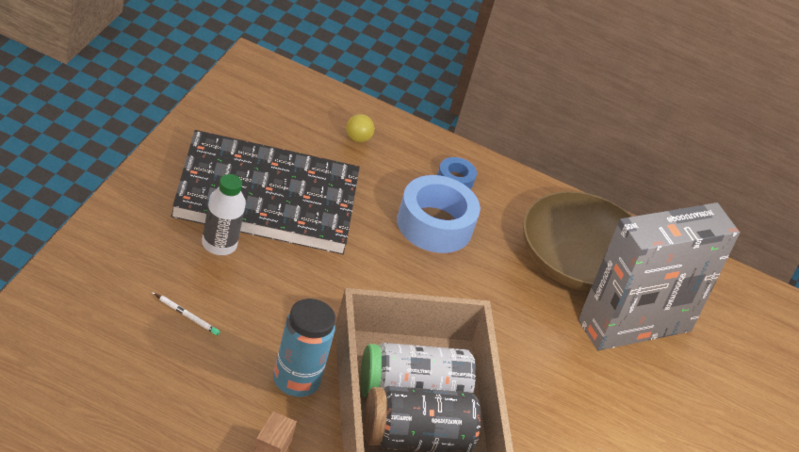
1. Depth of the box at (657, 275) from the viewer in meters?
About 2.26 m.
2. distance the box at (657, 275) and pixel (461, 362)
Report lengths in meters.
About 0.31 m.
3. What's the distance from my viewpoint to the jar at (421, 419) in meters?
About 2.08 m.
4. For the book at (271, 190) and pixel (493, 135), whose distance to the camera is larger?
Pixel (493, 135).
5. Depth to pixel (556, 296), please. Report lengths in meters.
About 2.40 m.
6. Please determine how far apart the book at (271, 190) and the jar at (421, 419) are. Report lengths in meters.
About 0.48 m.
